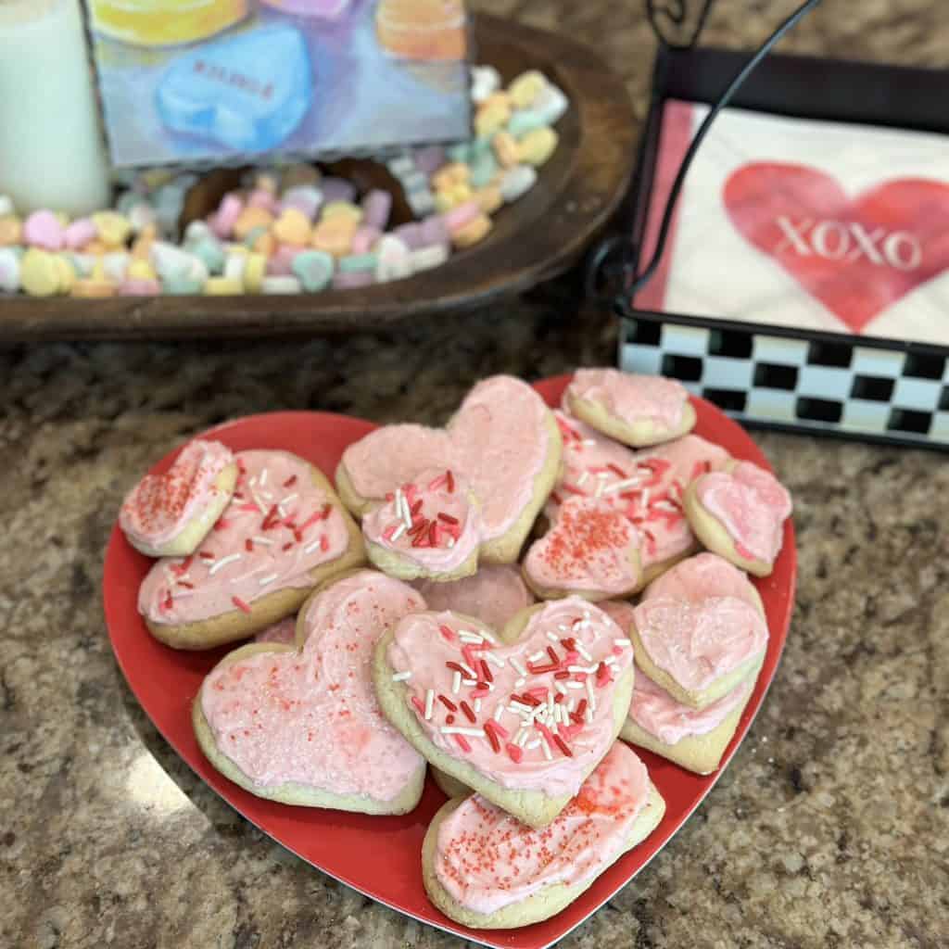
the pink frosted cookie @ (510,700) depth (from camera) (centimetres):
61.7
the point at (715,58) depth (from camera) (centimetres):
81.2
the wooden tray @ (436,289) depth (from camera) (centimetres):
74.3
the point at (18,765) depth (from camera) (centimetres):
67.8
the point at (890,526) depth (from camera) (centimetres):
74.7
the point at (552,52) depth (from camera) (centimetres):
87.7
